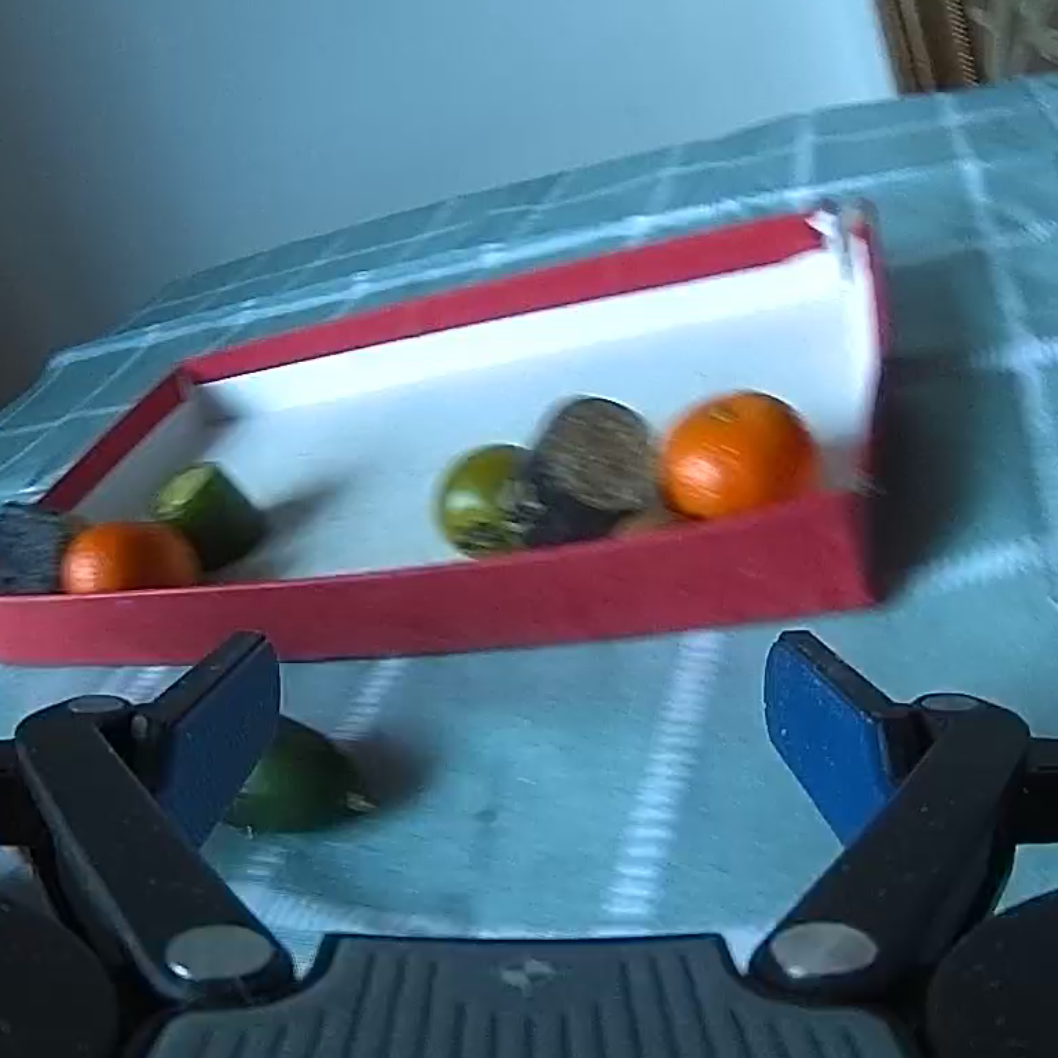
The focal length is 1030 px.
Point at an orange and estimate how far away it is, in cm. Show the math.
Pixel: (743, 451)
Opposite edges: (660, 471), (809, 434)
Span in pixels = √((809 - 660)² + (471 - 434)²) = 154 px
Real span ≈ 4.0 cm
Depth = focal length × real span / span in pixels = 1030 × 4.0 / 154 = 26.8 cm
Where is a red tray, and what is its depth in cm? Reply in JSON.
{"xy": [339, 421], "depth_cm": 43.7}
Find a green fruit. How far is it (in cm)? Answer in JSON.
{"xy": [300, 787], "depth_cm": 21.8}
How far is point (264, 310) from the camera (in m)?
0.67
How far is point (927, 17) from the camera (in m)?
0.79
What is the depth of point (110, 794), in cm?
7.5
